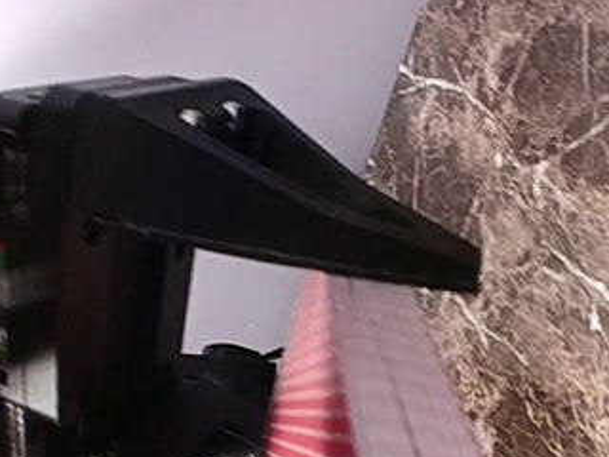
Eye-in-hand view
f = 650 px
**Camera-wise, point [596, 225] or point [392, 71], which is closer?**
point [596, 225]

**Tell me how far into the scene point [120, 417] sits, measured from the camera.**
161 mm

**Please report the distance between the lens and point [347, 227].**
116 mm

